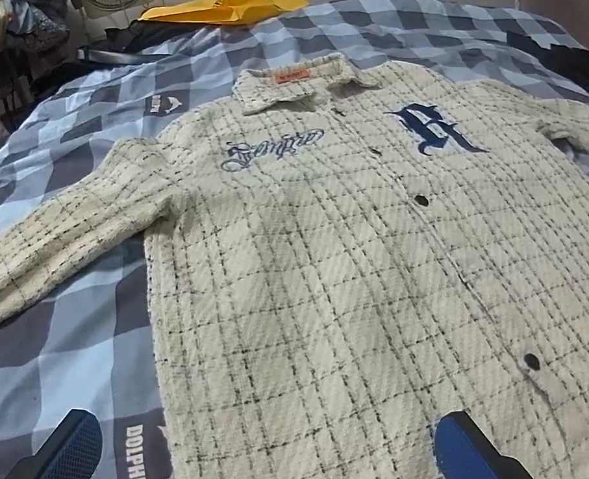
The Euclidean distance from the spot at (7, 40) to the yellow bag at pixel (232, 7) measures 974 millimeters.
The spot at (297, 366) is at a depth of 281 millimeters.
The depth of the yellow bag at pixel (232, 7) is 856 millimeters.
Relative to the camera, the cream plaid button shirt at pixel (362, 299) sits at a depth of 304 millimeters.
